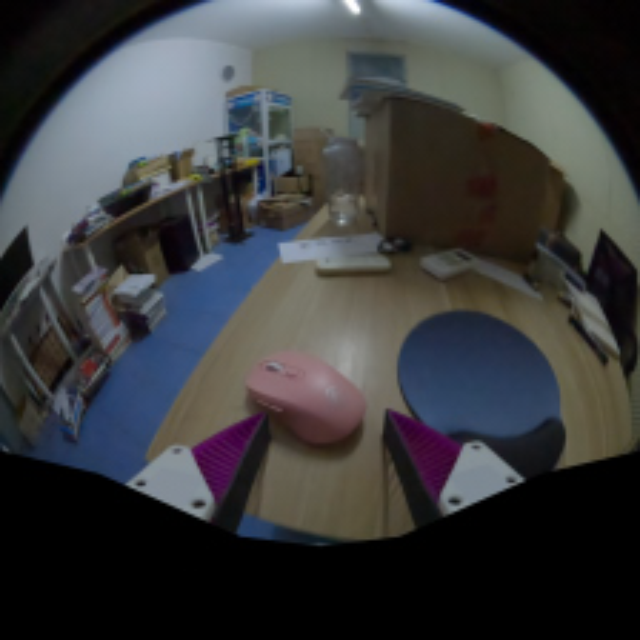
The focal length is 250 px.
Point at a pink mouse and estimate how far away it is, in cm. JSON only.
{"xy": [304, 395], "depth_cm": 18.3}
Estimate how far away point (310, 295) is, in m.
0.344
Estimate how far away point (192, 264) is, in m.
2.027
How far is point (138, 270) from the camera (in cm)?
164.4
